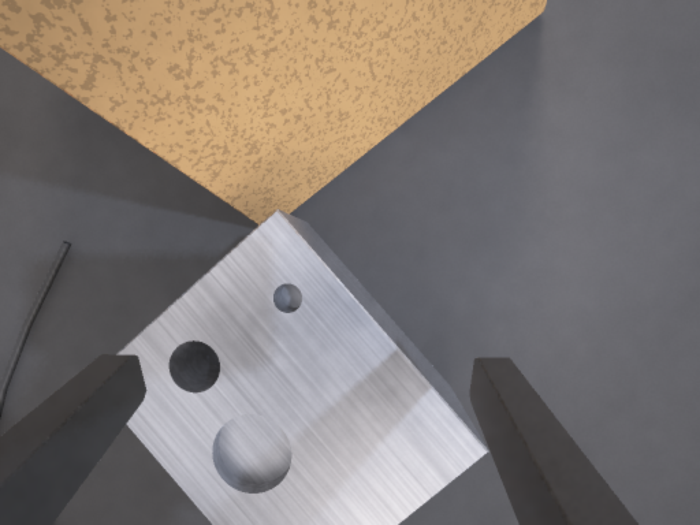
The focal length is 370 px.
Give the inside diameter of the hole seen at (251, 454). approx. 2 centimetres
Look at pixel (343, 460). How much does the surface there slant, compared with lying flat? approx. 0°
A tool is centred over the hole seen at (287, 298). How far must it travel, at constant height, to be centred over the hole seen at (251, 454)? approx. 4 centimetres
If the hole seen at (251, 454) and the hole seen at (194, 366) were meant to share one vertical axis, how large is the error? approx. 3 centimetres
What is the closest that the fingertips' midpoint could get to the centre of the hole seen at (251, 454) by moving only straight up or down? approx. 3 centimetres
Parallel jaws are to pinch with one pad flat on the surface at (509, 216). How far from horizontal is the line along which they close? approx. 90°
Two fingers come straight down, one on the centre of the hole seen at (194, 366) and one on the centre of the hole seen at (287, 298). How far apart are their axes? approx. 3 centimetres
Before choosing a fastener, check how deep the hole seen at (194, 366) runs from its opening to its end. approx. 2 centimetres
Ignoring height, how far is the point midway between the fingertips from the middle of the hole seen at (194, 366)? approx. 3 centimetres
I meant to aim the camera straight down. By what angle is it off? approx. 4°
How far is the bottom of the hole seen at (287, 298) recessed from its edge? approx. 1 centimetre
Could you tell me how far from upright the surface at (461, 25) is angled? approx. 20°
